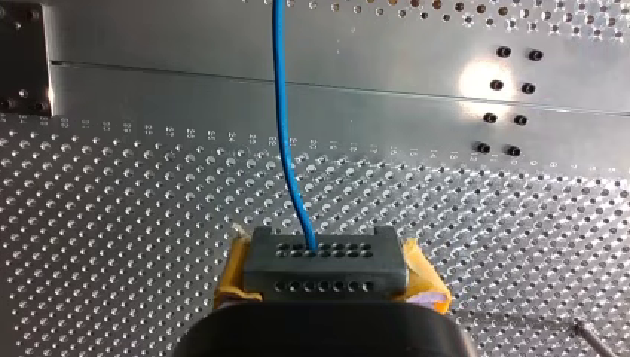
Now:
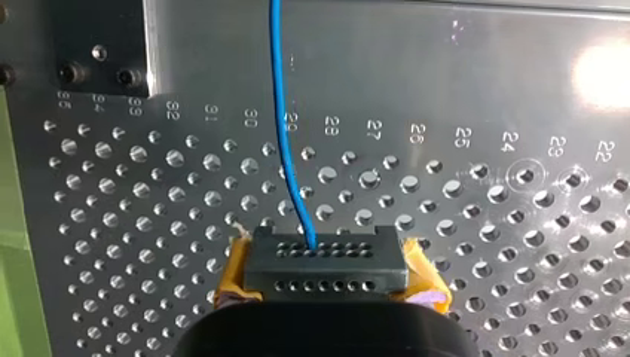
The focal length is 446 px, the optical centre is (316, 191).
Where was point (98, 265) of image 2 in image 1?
[21, 211]
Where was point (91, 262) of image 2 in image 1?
[16, 209]
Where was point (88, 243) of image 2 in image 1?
[15, 198]
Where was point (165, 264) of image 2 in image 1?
[62, 207]
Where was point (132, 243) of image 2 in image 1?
[42, 196]
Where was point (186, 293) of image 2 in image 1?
[75, 225]
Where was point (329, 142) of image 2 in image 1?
[148, 138]
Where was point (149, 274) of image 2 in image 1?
[52, 214]
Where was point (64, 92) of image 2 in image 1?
out of view
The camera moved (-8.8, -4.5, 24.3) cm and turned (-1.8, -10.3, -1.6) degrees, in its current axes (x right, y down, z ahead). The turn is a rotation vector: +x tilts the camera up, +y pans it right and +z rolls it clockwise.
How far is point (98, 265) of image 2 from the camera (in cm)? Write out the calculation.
Match in image 1: (21, 211)
Lens distortion: small
Without the rotation = (21, 211) rotated by (1.8, 10.3, 1.6) degrees = (125, 189)
Disparity in y = 189 − 265 = -76 px
Pixels from centre = 189 − 191 = -2 px
Depth = (focal length × move down − pixels from centre × move ahead) / disparity = (446 × (-4.5) − (-2) × 24.3) / (-76) = (-2007 − (-48.6)) / (-76) = -1958.4 / (-76) = 25.8 cm
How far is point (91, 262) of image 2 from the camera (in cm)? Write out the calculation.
Match in image 1: (16, 209)
Lens distortion: small
Without the rotation = (16, 209) rotated by (1.8, 10.3, 1.6) degrees = (121, 187)
Disparity in y = 187 − 262 = -75 px
Pixels from centre = 187 − 191 = -4 px
Depth = (focal length × move down − pixels from centre × move ahead) / disparity = (446 × (-4.5) − (-4) × 24.3) / (-75) = (-2007 − (-97.2)) / (-75) = -1909.8 / (-75) = 25.5 cm
